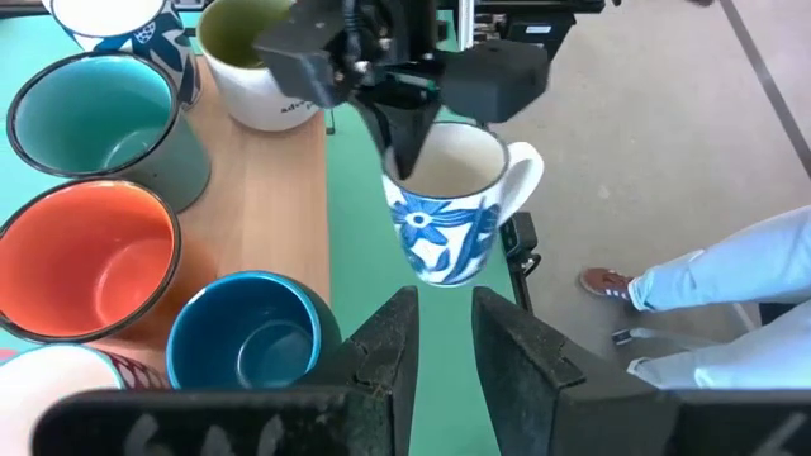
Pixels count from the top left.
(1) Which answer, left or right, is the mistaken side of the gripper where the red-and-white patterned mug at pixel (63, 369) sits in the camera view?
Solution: right
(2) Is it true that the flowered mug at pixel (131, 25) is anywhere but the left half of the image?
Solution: no
